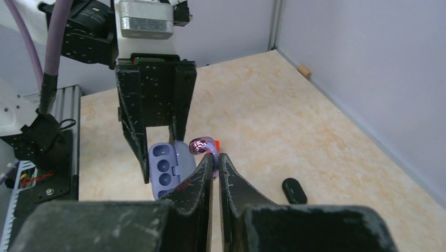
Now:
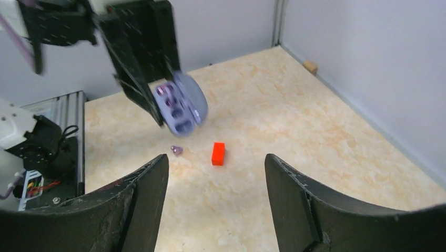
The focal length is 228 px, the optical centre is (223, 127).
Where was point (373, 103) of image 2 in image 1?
[362, 108]
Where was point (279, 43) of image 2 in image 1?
[275, 47]
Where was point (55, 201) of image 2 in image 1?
[48, 193]
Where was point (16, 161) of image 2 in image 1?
[8, 150]
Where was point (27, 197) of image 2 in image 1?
[19, 188]
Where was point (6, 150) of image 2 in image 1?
[0, 137]
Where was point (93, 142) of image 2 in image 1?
[89, 135]
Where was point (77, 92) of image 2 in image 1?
[73, 86]
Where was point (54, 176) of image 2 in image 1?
[48, 168]
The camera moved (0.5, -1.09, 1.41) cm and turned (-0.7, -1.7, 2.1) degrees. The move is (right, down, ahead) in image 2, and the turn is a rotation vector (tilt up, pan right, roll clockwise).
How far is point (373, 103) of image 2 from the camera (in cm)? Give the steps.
In image 1: (362, 108)
Lens distortion: small
With the camera's turn undone = (362, 108) rotated by (0.7, 1.7, -2.1) degrees = (371, 99)
Disparity in y = 99 − 103 = -4 px, too small to triangulate
Estimated depth ≈ 59.4 cm
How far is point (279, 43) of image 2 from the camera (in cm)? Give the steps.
In image 1: (275, 47)
Lens distortion: small
With the camera's turn undone = (275, 47) rotated by (0.7, 1.7, -2.1) degrees = (279, 41)
Disparity in y = 41 − 43 = -2 px, too small to triangulate
Estimated depth ≈ 89.1 cm
